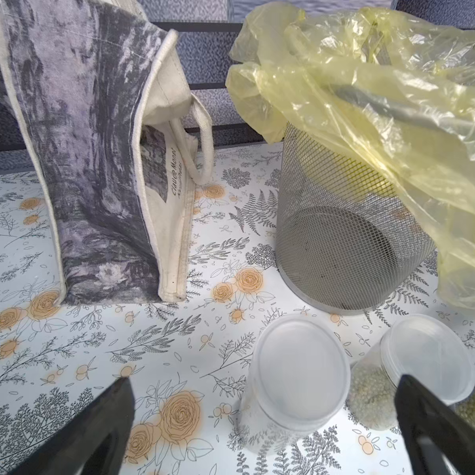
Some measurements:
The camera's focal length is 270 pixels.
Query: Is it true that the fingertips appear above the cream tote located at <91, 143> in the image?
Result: No.
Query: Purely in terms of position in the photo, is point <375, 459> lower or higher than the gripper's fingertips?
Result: Lower.
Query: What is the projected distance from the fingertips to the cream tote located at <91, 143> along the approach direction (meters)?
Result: 0.214 m.
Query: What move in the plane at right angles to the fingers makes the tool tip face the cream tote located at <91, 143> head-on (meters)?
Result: 0.170 m to the left and 0.045 m up.
